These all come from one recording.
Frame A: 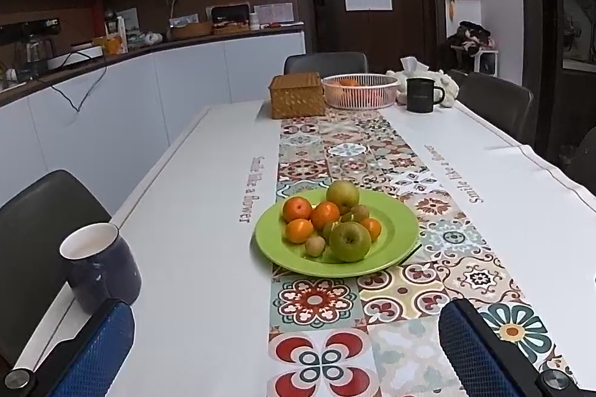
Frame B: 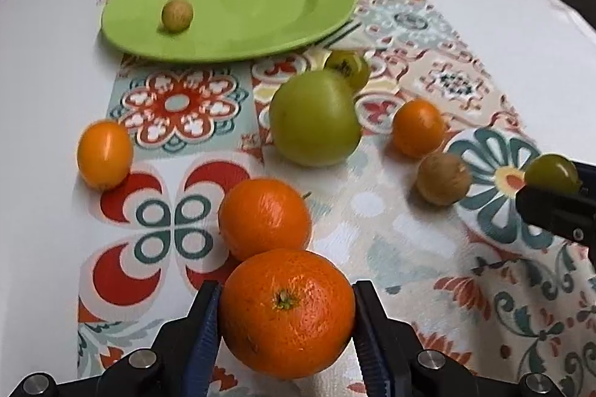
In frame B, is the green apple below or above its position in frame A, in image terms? above
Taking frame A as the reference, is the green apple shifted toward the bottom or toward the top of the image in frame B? toward the top
